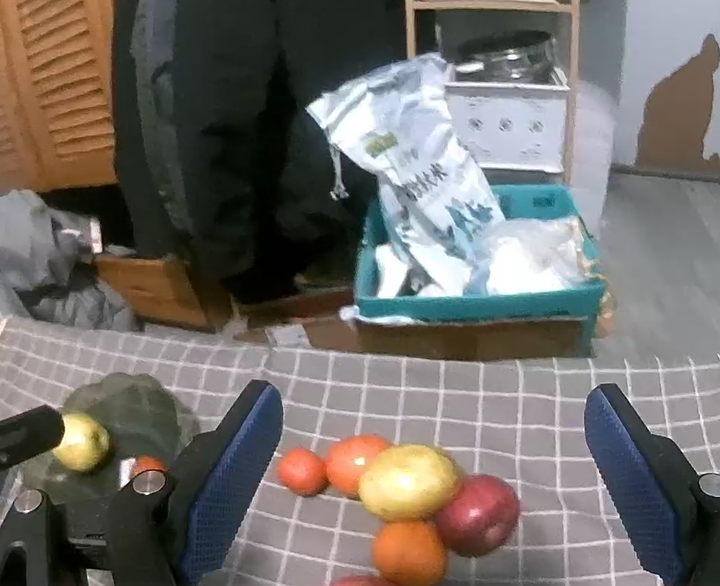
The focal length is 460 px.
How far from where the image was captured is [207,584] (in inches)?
13.19

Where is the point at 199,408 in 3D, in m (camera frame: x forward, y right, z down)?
(0.507, -0.189, 0.133)

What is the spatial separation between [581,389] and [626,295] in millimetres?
757

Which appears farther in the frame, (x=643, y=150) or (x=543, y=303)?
(x=643, y=150)

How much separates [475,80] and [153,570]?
90.5cm

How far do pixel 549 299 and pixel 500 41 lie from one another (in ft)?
1.892

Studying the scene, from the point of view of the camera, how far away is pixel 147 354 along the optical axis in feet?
1.874

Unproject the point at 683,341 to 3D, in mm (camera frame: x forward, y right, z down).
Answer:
(888, 744, 125)

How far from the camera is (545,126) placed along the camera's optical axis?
0.723m

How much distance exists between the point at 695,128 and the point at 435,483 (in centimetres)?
168.7

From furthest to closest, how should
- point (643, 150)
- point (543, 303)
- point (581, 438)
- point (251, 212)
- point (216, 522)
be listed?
point (643, 150) → point (251, 212) → point (543, 303) → point (581, 438) → point (216, 522)

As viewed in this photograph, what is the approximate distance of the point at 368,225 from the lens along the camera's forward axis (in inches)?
29.43

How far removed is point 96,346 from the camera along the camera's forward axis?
0.595 m

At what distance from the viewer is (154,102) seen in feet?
2.122

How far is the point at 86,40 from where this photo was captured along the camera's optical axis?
68.1 cm

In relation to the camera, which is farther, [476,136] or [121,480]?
[476,136]

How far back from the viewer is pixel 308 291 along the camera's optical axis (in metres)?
1.064

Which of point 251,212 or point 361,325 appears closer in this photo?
point 361,325

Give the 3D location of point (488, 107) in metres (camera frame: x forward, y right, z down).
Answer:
(0.730, 0.214, -0.319)

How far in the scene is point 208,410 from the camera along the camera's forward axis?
0.502 metres

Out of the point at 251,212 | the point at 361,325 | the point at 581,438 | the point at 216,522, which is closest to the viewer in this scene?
the point at 216,522

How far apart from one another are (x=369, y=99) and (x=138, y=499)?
61.0cm

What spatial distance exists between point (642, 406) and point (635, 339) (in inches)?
24.58
